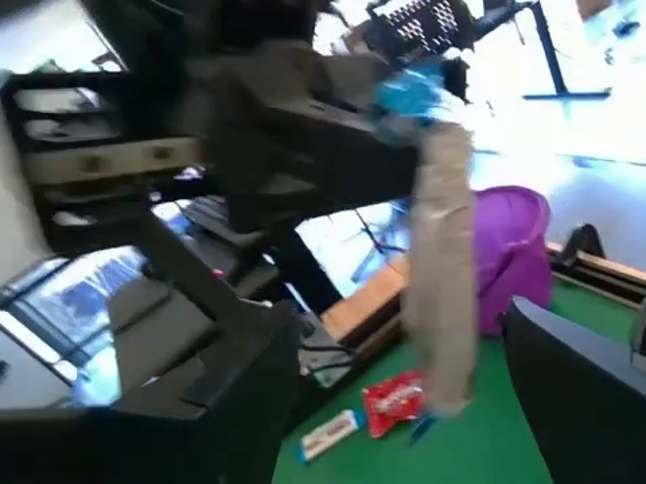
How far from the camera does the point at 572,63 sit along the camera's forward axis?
323.9cm

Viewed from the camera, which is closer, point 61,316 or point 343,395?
point 343,395

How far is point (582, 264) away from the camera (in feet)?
1.686

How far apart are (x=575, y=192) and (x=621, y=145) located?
0.413 m

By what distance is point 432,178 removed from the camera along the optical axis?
0.334 feet

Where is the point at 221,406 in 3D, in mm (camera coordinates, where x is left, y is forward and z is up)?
(14, 63, -23)

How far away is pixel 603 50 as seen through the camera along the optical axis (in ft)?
10.274

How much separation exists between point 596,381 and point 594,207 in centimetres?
219.5

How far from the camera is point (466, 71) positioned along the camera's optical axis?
0.662 feet

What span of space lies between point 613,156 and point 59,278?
3.366 m

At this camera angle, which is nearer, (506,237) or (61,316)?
(506,237)

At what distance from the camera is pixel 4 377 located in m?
2.925

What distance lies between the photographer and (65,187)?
155mm

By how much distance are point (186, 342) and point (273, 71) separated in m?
0.744

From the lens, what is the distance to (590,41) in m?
3.410

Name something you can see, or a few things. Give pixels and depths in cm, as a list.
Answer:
- slim white-and-blue bar (330,434): 53.1 cm
- purple bucket (510,256): 41.2 cm

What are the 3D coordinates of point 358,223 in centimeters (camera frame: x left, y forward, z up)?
(-21.7, 258.0, 10.7)

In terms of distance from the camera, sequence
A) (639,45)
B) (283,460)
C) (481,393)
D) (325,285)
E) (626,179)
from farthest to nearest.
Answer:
(639,45)
(626,179)
(325,285)
(283,460)
(481,393)
